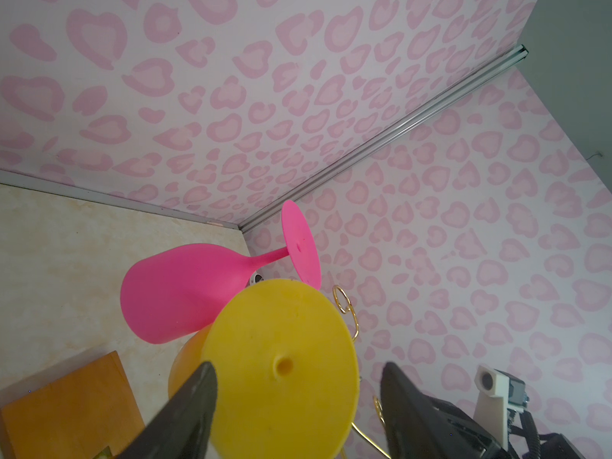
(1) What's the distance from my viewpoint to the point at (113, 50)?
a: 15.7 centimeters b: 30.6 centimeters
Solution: b
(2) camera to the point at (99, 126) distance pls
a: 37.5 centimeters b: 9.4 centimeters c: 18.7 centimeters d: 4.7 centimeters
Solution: a
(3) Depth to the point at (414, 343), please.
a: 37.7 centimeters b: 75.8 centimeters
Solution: b
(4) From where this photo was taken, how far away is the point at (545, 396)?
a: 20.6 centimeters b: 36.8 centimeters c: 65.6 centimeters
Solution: c
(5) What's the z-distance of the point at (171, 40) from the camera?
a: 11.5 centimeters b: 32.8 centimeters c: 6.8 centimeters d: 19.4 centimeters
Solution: b
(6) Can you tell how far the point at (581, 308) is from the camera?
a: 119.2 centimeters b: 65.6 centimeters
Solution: b
